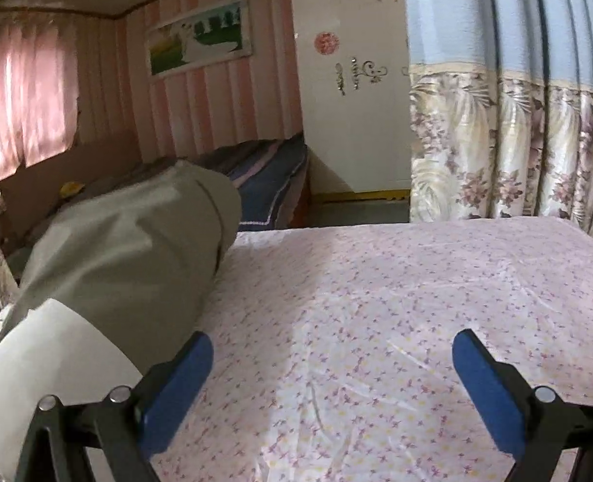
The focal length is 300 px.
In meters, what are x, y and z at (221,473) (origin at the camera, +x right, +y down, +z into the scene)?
(-0.053, 0.146, 0.142)

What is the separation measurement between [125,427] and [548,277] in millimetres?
375

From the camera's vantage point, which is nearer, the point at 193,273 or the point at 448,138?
the point at 193,273

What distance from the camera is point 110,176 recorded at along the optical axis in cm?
263.6

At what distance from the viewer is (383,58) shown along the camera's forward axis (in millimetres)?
2029

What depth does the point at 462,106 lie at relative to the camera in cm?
34.2

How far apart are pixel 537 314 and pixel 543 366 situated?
67mm

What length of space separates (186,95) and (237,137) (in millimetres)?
815

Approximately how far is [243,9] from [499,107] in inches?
124.79

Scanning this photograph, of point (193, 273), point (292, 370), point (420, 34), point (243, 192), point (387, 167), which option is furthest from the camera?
point (387, 167)

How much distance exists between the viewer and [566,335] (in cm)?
17.1

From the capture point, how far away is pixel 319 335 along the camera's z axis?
0.25m

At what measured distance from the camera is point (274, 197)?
1341 millimetres

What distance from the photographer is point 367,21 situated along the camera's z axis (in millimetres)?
1905

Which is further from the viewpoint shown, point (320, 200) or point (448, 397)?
point (320, 200)

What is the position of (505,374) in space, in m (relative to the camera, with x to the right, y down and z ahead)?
(0.062, 0.041, 0.066)

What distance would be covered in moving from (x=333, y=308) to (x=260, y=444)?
149 mm

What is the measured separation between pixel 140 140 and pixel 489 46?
3807 mm

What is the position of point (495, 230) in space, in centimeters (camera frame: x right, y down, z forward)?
(28.3, -1.6, 35.9)

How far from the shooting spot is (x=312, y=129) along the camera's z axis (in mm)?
2405

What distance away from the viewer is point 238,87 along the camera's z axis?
9.303 ft

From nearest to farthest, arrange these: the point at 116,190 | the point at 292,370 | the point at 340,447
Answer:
the point at 340,447, the point at 292,370, the point at 116,190

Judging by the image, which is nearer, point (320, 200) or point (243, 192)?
point (243, 192)
